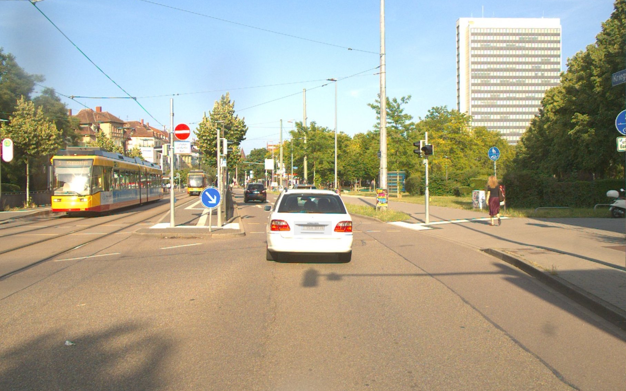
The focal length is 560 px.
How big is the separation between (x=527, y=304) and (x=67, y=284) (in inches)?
263

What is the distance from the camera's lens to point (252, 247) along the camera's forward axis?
1368cm

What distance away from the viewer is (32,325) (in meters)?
6.02

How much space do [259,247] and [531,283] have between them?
6915 millimetres

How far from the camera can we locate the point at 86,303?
23.4 feet

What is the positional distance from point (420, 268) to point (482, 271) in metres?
1.16

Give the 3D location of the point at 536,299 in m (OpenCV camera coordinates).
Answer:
(3.04, 1.34, 7.55)

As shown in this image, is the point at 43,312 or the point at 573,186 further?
the point at 573,186

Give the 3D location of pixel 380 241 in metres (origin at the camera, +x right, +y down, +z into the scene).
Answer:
(1.89, 1.23, 15.45)

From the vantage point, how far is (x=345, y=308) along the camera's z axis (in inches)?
276

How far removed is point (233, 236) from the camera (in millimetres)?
16652

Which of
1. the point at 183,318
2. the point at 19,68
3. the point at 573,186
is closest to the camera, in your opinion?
the point at 183,318

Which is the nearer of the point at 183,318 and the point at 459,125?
the point at 183,318

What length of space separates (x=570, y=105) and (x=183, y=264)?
33.0 meters

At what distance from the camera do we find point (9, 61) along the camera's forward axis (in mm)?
50482

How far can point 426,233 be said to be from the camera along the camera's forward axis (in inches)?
697

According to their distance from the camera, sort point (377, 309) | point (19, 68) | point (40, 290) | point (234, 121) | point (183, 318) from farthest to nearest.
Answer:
point (19, 68) > point (234, 121) > point (40, 290) > point (377, 309) > point (183, 318)

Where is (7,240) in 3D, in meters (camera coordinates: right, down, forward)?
(-8.46, 1.20, 15.53)

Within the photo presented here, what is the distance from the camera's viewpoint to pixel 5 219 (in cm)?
2370

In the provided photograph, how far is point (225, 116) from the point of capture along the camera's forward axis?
33.4 metres

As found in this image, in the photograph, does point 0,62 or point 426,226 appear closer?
point 426,226

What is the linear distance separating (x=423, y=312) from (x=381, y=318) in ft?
2.24

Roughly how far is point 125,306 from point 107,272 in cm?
299
